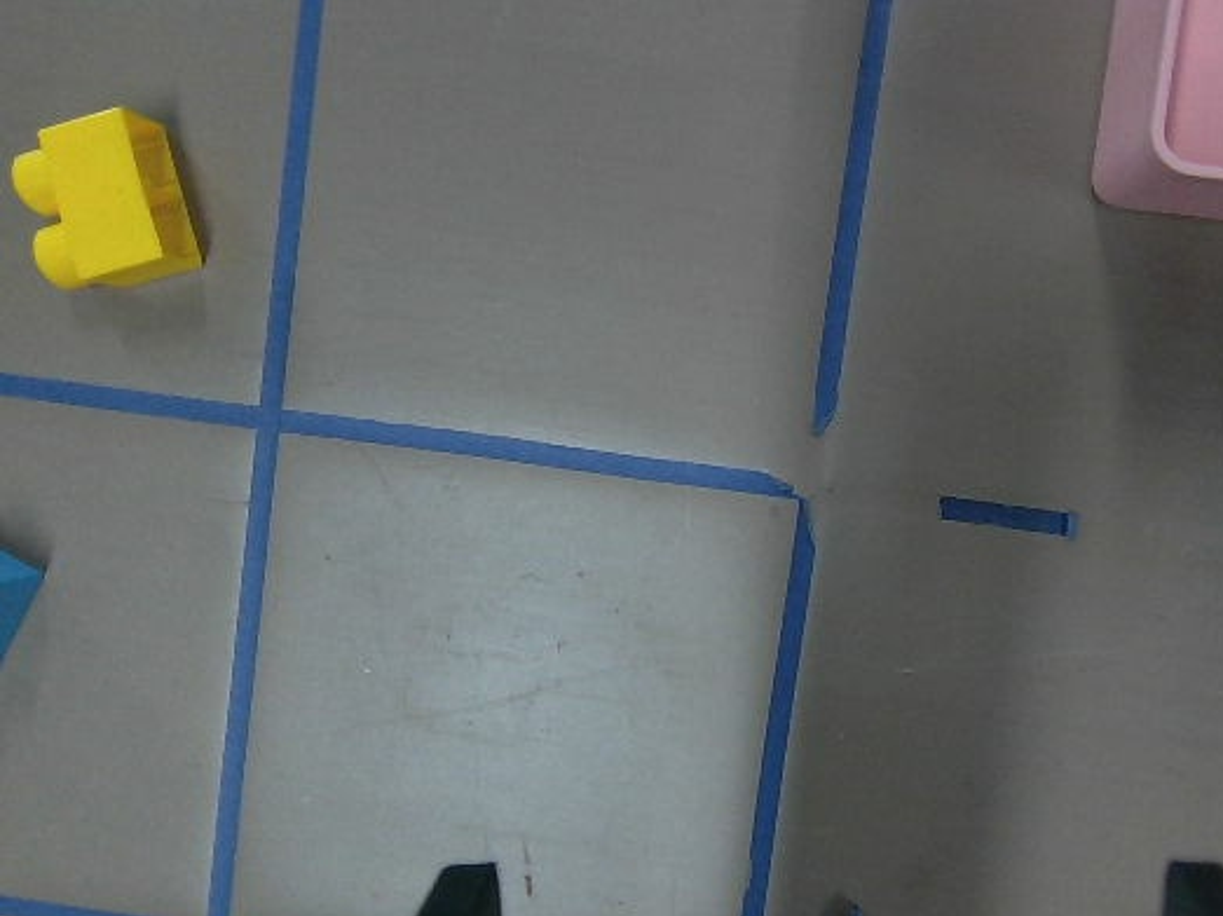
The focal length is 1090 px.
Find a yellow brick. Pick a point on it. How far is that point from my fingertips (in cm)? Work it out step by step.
Where the fingertips would meet: pixel (840, 879), depth: about 16.0 cm
Yellow brick: pixel (106, 202), depth: about 44.1 cm
Ahead = object depth - fingertip depth = 44.1 - 16.0 = 28.1 cm
Right of the fingertips: about -27.7 cm
Down from the fingertips: about -17.4 cm
Distance = sqrt(ahead^2 + right^2 + down^2) = sqrt(28.1^2 + (-27.7)^2 + (-17.4)^2) = 43.1 cm
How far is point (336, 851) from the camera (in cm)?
49.4
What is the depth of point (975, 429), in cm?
47.5
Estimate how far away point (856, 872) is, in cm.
49.1
